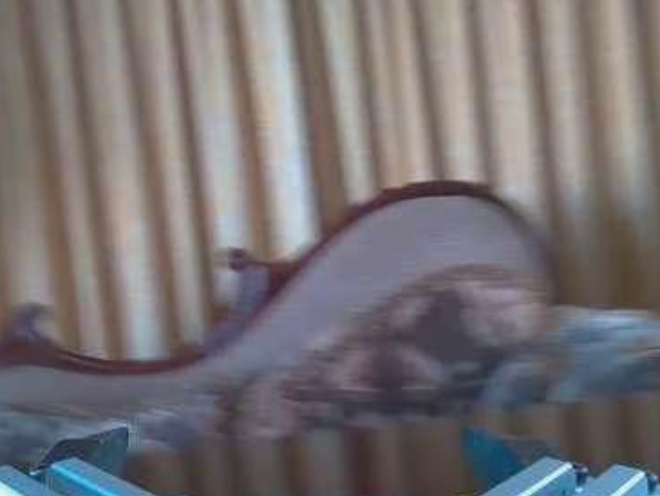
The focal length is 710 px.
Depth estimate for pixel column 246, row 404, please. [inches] about 64.3 inches
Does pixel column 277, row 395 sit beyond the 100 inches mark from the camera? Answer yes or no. no
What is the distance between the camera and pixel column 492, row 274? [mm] about 1634 millimeters
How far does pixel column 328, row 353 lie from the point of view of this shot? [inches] about 63.3 inches
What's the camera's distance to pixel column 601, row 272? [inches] about 97.5 inches
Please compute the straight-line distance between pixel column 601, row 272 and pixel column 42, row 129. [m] about 1.946 meters
